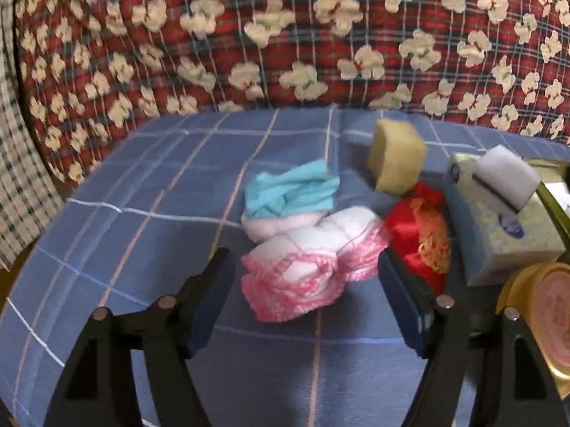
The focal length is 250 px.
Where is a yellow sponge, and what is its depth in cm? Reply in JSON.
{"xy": [397, 154], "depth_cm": 21.8}
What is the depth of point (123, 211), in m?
0.226
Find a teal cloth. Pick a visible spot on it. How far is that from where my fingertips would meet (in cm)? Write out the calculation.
Where the fingertips would meet: at (304, 252), depth ≈ 13.1 cm
Teal cloth: at (306, 189), depth ≈ 19.2 cm
Ahead = object depth - fingertip depth = 19.2 - 13.1 = 6.1 cm
Right of the fingertips ≈ 0.1 cm
Down from the fingertips ≈ -3.3 cm
Total distance = √(ahead² + right² + down²) = √(6.1² + 0.1² + (-3.3)²) = 6.9 cm
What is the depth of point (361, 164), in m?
0.287
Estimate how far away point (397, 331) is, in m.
0.141
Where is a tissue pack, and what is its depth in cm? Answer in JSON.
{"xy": [495, 250], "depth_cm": 13.1}
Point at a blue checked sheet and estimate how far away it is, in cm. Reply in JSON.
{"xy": [145, 222], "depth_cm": 21.6}
